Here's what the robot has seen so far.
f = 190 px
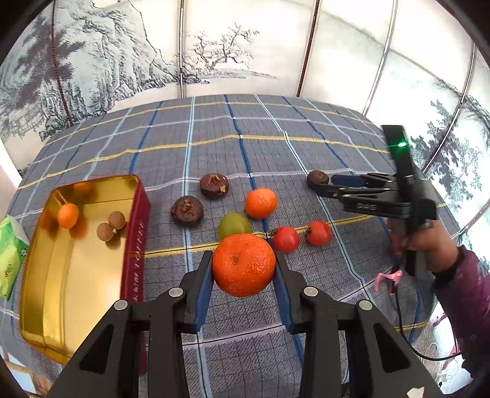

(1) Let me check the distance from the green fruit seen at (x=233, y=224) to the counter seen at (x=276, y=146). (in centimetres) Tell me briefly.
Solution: Just about 22.7 cm.
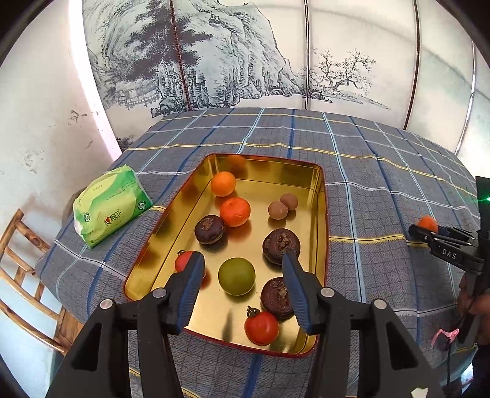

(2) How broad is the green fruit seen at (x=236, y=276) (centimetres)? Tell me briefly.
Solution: Maybe 3.6 cm.
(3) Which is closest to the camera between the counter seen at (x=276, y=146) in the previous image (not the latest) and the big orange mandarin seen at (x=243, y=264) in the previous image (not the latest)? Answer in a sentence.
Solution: It looks like the big orange mandarin is nearer.
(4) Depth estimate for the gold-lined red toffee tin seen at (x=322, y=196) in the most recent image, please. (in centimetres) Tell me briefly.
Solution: Roughly 21.9 cm.
